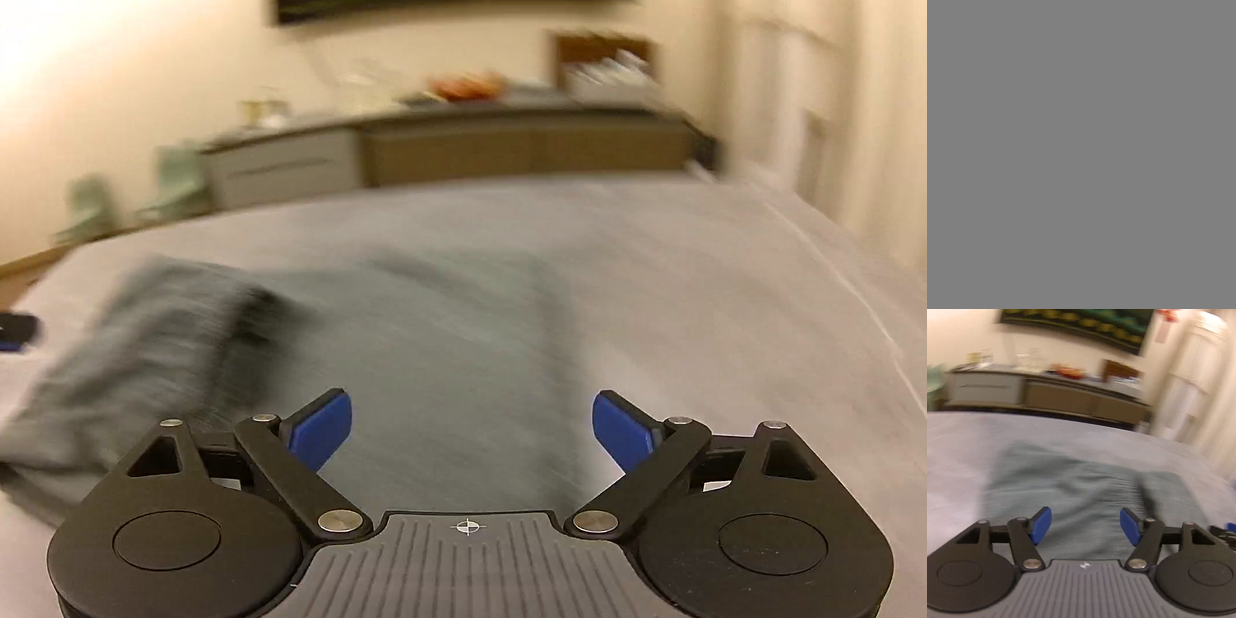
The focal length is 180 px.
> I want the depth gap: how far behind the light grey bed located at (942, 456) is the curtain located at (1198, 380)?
109.9 cm.
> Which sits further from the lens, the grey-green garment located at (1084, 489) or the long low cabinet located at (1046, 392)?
The long low cabinet.
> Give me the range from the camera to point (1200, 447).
167.4 cm.
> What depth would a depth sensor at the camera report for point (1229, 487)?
55.9 cm.
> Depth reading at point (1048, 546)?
21.3 cm.
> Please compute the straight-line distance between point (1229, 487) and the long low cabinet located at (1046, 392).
131.4 cm.
